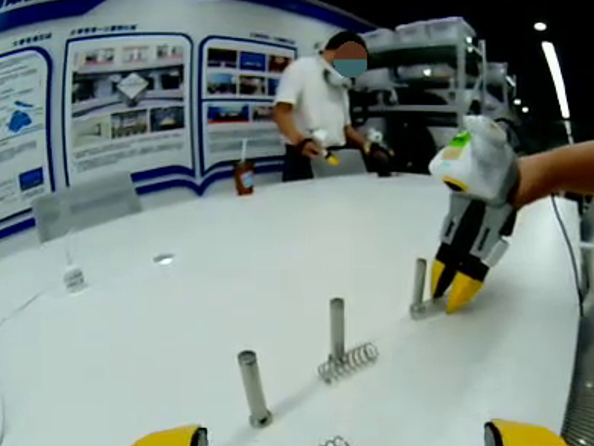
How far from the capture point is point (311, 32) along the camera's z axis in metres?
2.808

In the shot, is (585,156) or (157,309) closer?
(585,156)

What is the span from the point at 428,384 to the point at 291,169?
5.264 feet

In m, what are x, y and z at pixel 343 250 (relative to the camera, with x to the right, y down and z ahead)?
(0.076, 0.045, 0.524)

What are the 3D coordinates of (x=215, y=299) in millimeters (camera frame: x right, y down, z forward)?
(-102, 90, 380)

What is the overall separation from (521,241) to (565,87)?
472.8 centimetres

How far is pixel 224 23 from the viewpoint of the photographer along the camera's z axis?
220.4 cm

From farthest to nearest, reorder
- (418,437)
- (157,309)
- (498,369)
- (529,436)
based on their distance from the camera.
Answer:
(157,309), (498,369), (418,437), (529,436)

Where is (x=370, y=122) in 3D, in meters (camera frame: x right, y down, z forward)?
(0.608, -0.884, 2.650)

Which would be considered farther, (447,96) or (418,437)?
(447,96)

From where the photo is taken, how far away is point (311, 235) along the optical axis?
622 millimetres

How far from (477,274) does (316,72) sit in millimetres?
1531

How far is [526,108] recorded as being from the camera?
11.829 ft

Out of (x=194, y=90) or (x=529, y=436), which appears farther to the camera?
(x=194, y=90)

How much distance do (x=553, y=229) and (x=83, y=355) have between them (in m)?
0.982

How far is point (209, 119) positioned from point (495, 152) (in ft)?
7.826

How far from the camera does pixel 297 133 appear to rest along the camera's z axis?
61.73 inches

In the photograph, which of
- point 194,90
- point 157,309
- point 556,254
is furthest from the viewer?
point 194,90

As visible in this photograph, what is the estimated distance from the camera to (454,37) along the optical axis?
1980 millimetres

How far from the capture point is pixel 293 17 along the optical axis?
2.619 metres

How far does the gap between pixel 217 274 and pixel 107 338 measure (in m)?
0.191

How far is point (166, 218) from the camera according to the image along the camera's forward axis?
878 millimetres

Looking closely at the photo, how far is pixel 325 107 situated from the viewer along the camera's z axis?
5.341 feet
